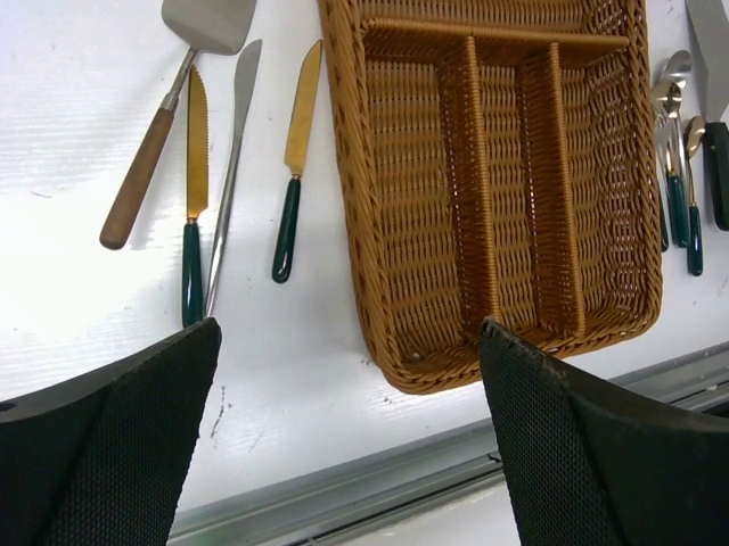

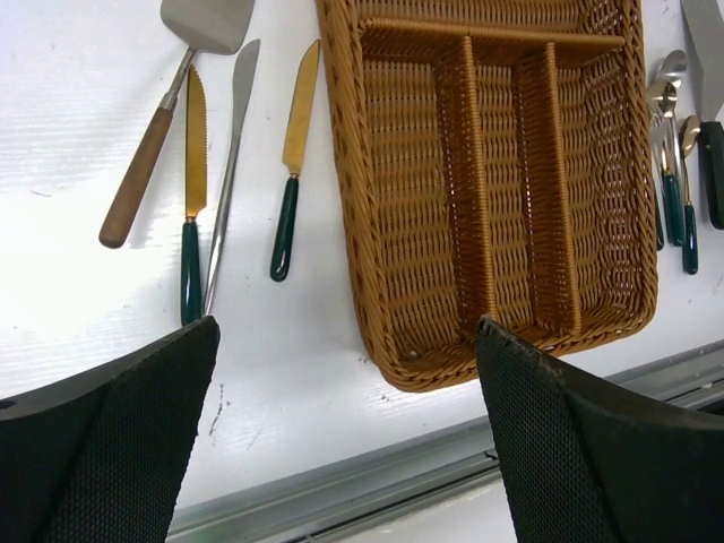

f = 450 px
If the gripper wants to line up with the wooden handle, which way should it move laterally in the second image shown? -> left
